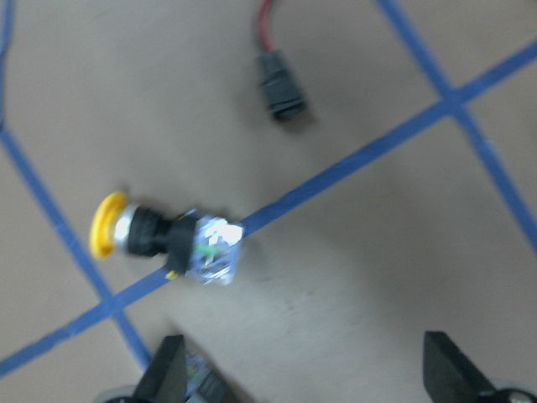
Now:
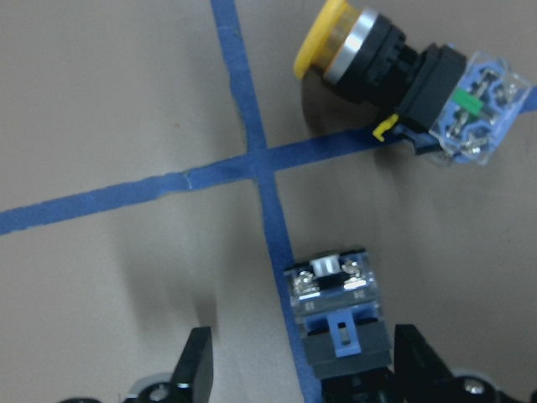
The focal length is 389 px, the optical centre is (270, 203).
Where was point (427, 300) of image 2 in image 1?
[249, 362]
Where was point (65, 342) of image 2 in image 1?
out of view
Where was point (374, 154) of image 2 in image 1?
[184, 277]
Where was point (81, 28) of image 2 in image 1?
out of view
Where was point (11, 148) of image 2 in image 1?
out of view
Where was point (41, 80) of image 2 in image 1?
out of view
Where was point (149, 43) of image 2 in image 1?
[15, 248]
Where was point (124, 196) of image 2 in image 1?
[32, 353]
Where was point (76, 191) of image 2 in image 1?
[1, 358]
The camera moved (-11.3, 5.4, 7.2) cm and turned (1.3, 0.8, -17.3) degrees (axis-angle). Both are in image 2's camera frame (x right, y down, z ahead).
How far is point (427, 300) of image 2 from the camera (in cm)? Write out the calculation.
In image 1: (249, 362)
Lens distortion: small
With the camera's turn undone = (249, 362) rotated by (-1.3, -0.8, 17.3) degrees = (195, 358)
Disparity in x = 195 - 427 = -232 px
Pixels from centre = 195 - 270 = -75 px
Depth = (focal length · move right - pixels from centre · move ahead) / disparity = (389 · (-11.3) - (-75) · 7.2) / (-232) = (-4395.7 - (-540)) / (-232) = -3855.7 / (-232) = 16.6 cm
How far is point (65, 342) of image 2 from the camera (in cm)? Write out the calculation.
In image 1: out of view, so can't triangulate
Estimated depth ≈ 17.2 cm
